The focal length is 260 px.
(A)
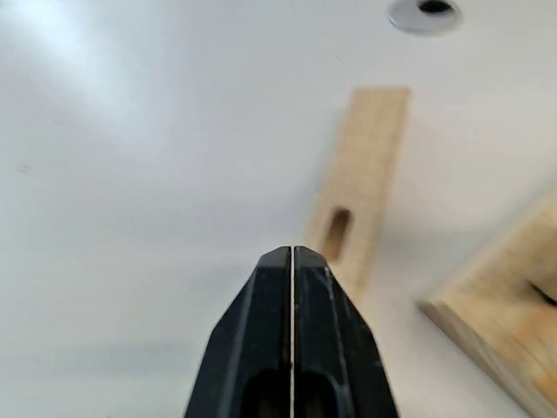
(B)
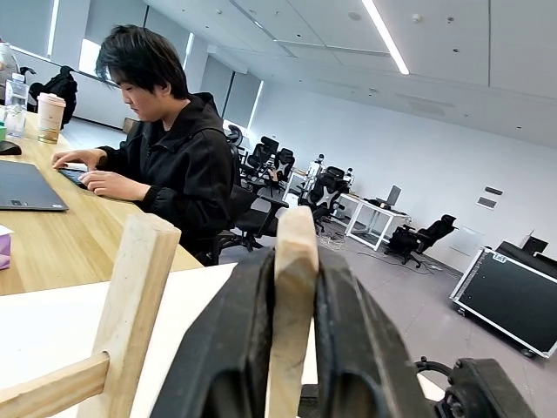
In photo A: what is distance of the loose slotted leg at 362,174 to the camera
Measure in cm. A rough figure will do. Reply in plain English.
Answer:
I'd say 14 centimetres.
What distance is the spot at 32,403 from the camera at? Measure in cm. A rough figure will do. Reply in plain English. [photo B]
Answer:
It's about 14 centimetres away.
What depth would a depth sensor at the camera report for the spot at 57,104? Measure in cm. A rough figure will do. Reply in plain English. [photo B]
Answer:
Its depth is about 105 centimetres.
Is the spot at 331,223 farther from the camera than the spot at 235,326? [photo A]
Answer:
Yes.
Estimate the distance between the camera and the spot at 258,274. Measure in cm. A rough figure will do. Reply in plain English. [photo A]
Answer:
7 centimetres.
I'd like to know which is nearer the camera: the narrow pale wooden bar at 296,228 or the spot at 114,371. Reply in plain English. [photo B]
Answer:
I'd say the narrow pale wooden bar at 296,228.
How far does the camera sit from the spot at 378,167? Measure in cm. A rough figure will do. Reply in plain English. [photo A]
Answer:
15 centimetres or so.
